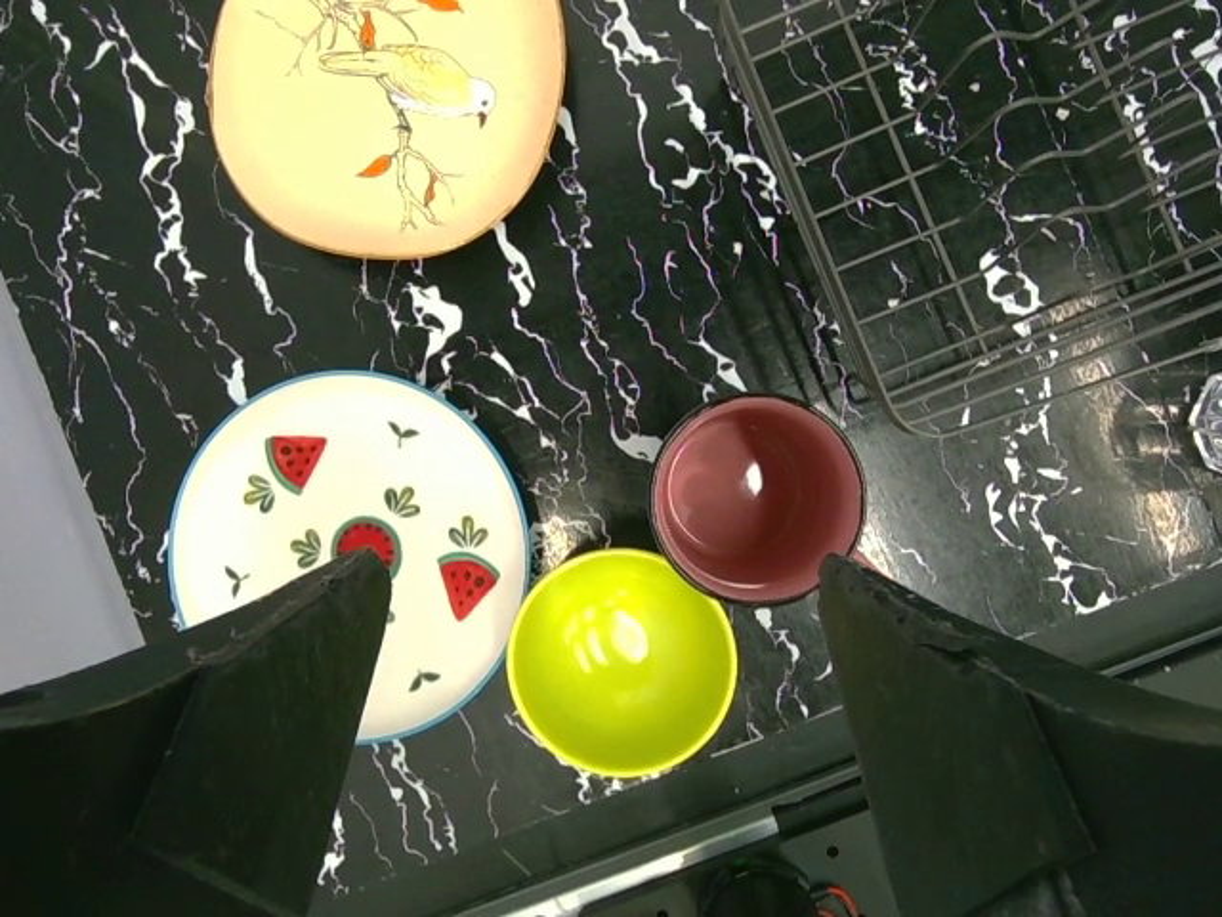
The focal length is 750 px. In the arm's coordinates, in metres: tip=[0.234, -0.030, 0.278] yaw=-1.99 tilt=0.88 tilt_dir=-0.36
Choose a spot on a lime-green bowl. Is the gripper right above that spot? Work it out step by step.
Lime-green bowl: pixel (621, 663)
Going straight down, the gripper lands at: (642, 506)
Offset right in the image ≈ -0.009 m
Offset up in the image ≈ -0.084 m
Image right, in the arm's axes = (cos(yaw), sin(yaw)) = (cos(-1.99), sin(-1.99)) = (-0.407, -0.913)
Image up, in the arm's axes = (-sin(yaw), cos(yaw)) = (0.913, -0.407)
Move = offset right · image right + offset up · image up = -0.009 · (-0.407, -0.913) + (-0.084) · (0.913, -0.407) = (-0.073, 0.042) m
Target = tip + move = (0.234, -0.030) + (-0.073, 0.042) = (0.161, 0.012) m
Length of the move = √((-0.073)² + 0.042²) = 0.084 m
Lined up (within 0.02 m)? 0.084 ≥ 0.02, so no
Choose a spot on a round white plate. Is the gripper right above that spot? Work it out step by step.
Round white plate: pixel (333, 463)
Going straight down, the gripper lands at: (642, 506)
Offset right in the image ≈ -0.175 m
Offset up in the image ≈ 0.021 m
Image right, in the arm's axes = (cos(yaw), sin(yaw)) = (cos(-1.99), sin(-1.99)) = (-0.407, -0.913)
Image up, in the arm's axes = (-sin(yaw), cos(yaw)) = (0.913, -0.407)
Move = offset right · image right + offset up · image up = -0.175 · (-0.407, -0.913) + 0.021 · (0.913, -0.407) = (0.090, 0.151) m
Target = tip + move = (0.234, -0.030) + (0.090, 0.151) = (0.324, 0.121) m
Length of the move = √(0.090² + 0.151²) = 0.176 m
Lined up (within 0.02 m)? 0.176 ≥ 0.02, so no
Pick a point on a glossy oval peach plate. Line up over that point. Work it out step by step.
Glossy oval peach plate: pixel (384, 128)
Going straight down, the gripper lands at: (642, 506)
Offset right in the image ≈ -0.147 m
Offset up in the image ≈ 0.210 m
Image right, in the arm's axes = (cos(yaw), sin(yaw)) = (cos(-1.99), sin(-1.99)) = (-0.407, -0.913)
Image up, in the arm's axes = (-sin(yaw), cos(yaw)) = (0.913, -0.407)
Move = offset right · image right + offset up · image up = -0.147 · (-0.407, -0.913) + 0.210 · (0.913, -0.407) = (0.252, 0.049) m
Target = tip + move = (0.234, -0.030) + (0.252, 0.049) = (0.486, 0.019) m
Length of the move = √(0.252² + 0.049²) = 0.257 m
Already lined up (within 0.02 m)? 0.257 ≥ 0.02, so no
